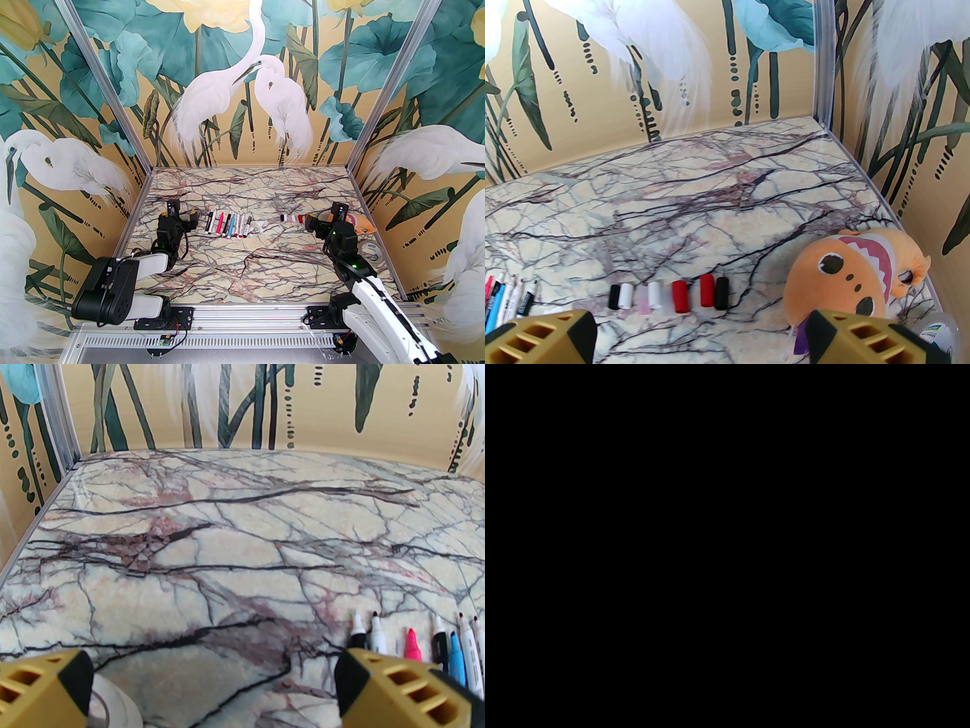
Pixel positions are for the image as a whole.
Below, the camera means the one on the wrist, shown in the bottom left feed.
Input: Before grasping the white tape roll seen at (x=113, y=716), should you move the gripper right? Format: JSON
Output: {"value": false}
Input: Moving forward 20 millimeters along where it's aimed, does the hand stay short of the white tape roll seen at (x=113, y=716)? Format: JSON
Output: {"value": false}
